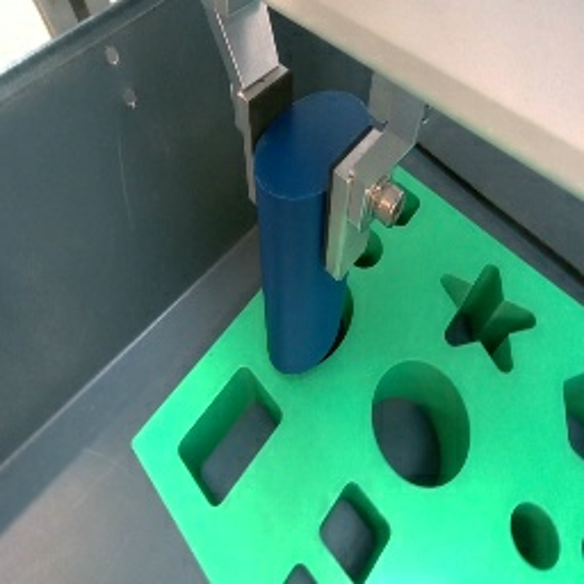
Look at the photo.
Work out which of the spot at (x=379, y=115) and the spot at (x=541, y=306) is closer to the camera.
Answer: the spot at (x=379, y=115)
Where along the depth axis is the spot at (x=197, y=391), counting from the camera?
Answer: Looks like 20.9 centimeters.
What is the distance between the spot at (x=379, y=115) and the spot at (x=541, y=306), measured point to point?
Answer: 17.7 centimeters
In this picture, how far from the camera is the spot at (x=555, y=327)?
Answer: Its depth is about 21.3 centimeters.
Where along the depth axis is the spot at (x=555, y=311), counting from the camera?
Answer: 21.7 centimeters, roughly.
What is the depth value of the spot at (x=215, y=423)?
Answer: 22.4 centimeters, roughly.
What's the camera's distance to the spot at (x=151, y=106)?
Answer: The spot at (x=151, y=106) sits about 22.4 centimeters away.
